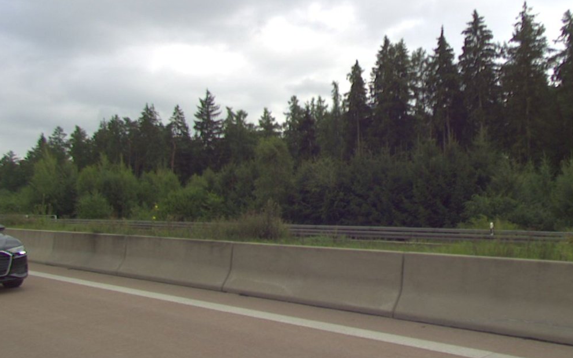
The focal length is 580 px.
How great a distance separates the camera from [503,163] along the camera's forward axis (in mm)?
43494

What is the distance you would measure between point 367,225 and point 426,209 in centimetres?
661

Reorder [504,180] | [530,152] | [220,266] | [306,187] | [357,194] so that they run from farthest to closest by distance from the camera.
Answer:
[530,152] > [306,187] > [357,194] > [504,180] > [220,266]

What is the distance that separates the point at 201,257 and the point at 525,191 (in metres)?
40.6

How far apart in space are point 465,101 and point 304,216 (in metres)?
33.4

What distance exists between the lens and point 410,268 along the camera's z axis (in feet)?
23.7

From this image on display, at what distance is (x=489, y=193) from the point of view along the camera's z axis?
146 feet

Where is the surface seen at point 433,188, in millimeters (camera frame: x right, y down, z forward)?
(11971, 724, 45940)

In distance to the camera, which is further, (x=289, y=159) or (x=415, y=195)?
(x=289, y=159)

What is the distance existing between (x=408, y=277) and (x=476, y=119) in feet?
235

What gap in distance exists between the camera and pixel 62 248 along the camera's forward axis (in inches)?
566

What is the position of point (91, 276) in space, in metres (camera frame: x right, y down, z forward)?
(-3.99, 1.98, 12.24)

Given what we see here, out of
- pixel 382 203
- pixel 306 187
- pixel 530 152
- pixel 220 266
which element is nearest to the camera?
pixel 220 266

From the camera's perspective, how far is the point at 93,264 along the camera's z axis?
13.0 m

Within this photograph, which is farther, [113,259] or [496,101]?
[496,101]

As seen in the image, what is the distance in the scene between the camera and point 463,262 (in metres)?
6.72

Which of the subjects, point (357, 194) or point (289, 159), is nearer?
point (357, 194)

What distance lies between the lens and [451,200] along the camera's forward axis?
44.8 m

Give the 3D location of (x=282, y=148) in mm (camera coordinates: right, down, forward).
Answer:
(-348, -2925, 58841)

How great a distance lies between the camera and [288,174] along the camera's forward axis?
58.4 m

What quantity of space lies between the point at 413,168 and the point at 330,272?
132 feet

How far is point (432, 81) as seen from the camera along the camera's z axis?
7770 cm

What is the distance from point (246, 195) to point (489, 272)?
57258mm
